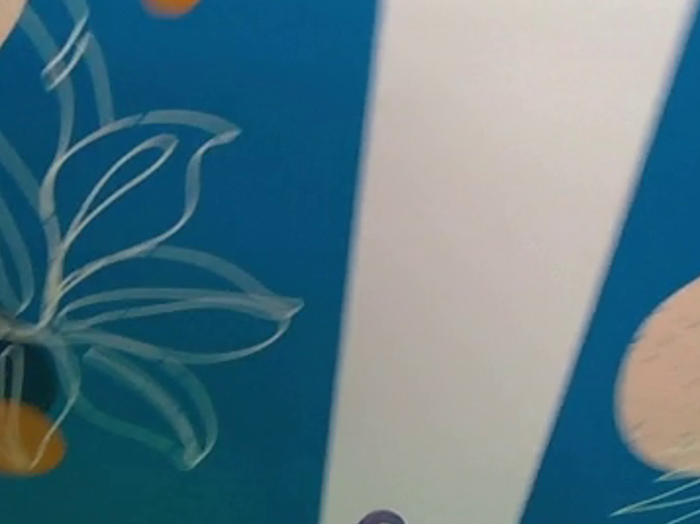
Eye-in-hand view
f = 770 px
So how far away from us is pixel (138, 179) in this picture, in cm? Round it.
It's roughly 36 centimeters from the lens.
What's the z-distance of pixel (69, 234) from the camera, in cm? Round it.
37 centimeters.
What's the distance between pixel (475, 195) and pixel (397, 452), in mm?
I'd say 166 millimeters.
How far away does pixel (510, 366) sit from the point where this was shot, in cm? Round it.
Maybe 41 centimeters.
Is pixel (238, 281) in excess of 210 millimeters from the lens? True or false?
True.
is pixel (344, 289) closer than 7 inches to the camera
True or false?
False.
